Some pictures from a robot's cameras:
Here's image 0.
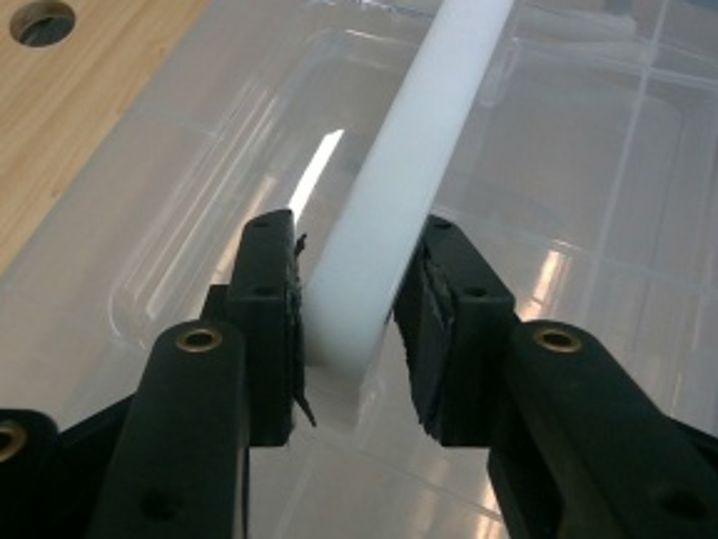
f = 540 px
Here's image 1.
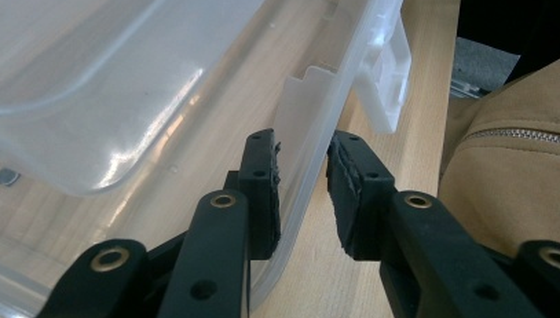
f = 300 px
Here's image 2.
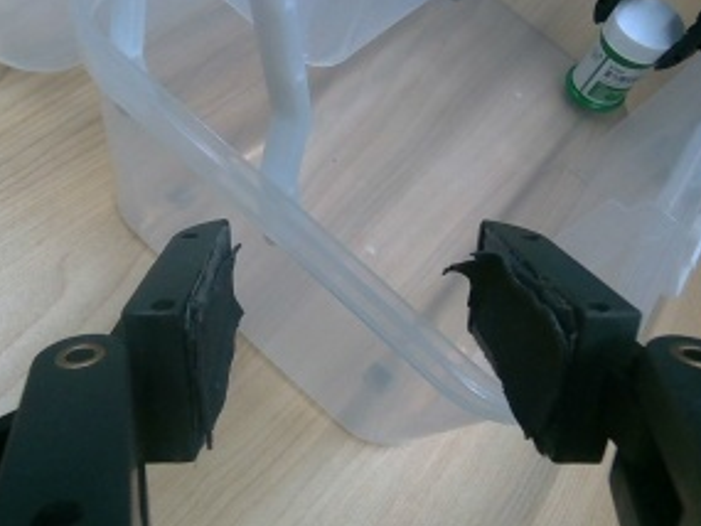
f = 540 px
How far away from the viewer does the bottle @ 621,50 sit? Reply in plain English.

I'd estimate 31.1 centimetres.

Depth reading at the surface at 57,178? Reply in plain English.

Depth: 22.6 centimetres.

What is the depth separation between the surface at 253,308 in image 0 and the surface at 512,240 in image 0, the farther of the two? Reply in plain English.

About 26.4 centimetres.

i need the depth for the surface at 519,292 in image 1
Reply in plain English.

That's 4.7 centimetres.

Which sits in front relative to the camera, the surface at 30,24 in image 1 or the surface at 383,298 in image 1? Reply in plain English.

The surface at 383,298 in image 1 sits closer.

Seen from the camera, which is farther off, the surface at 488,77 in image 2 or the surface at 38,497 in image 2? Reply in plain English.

Looks like the surface at 488,77 in image 2.

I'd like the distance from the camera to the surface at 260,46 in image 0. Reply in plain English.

40.0 centimetres, roughly.

